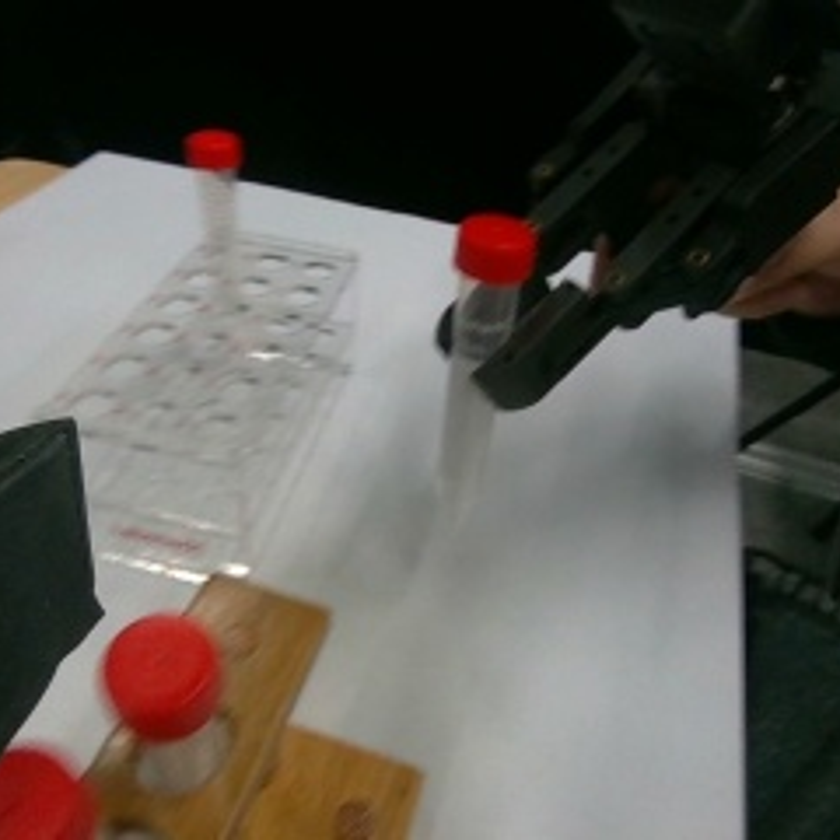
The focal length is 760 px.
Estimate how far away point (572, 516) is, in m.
0.349
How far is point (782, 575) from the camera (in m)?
0.378
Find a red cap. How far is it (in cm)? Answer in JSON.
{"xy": [162, 673], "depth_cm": 13.2}
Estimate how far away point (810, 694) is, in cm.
32.7
